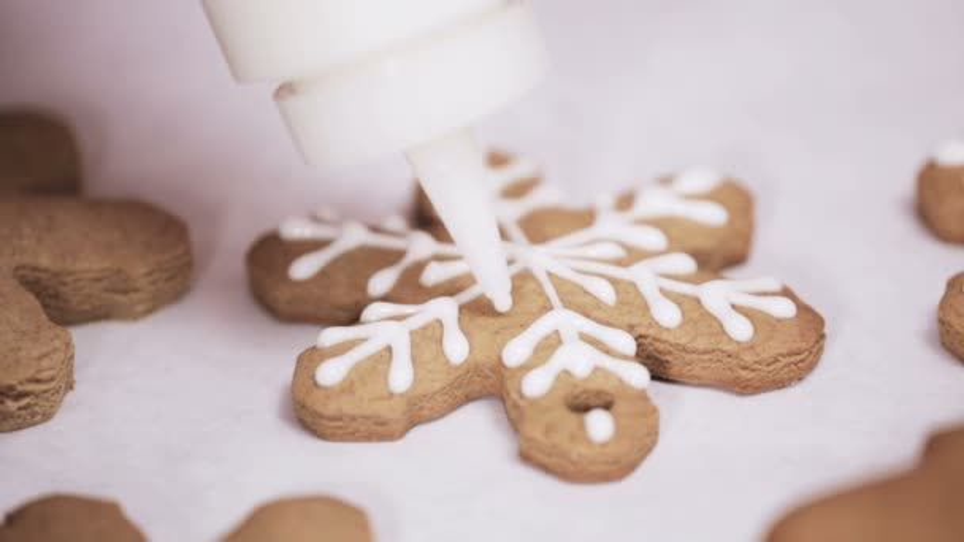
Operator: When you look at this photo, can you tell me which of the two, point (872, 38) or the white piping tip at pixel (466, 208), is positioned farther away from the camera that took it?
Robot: Point (872, 38).
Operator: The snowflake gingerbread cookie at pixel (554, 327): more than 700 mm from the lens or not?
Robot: Nope.
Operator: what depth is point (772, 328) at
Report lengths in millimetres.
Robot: 321 mm.
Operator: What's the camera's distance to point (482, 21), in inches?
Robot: 11.8 in.
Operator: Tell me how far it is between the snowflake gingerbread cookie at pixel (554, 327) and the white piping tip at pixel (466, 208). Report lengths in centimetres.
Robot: 2.4 cm.
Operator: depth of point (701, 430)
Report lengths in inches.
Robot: 12.3 in.
